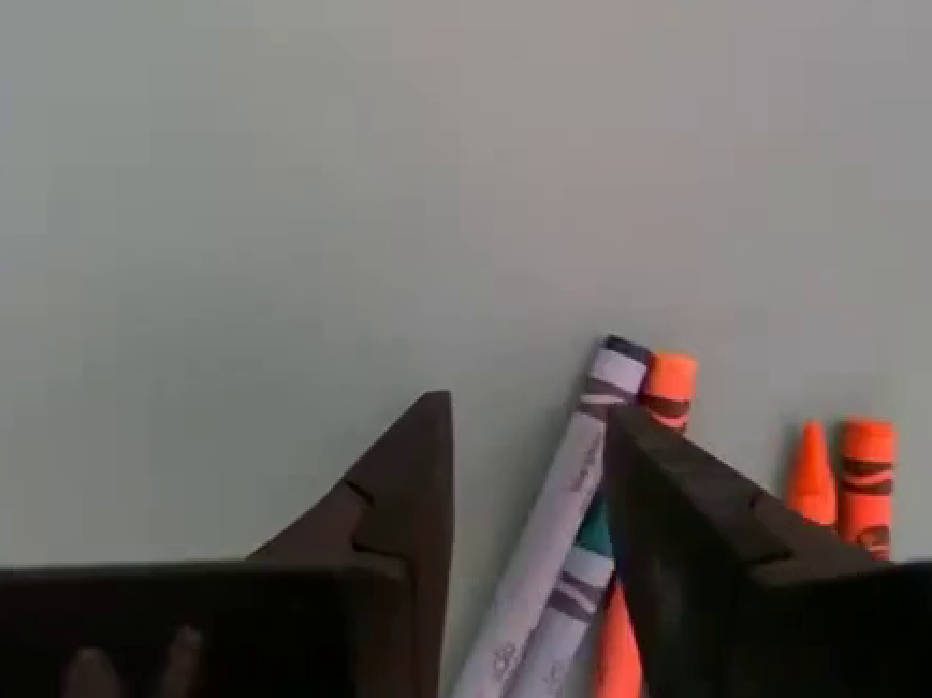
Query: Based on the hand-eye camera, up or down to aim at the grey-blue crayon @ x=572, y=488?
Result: down
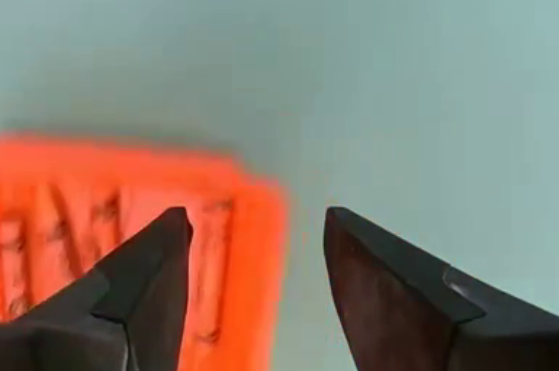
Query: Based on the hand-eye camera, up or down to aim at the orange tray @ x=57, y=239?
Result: down
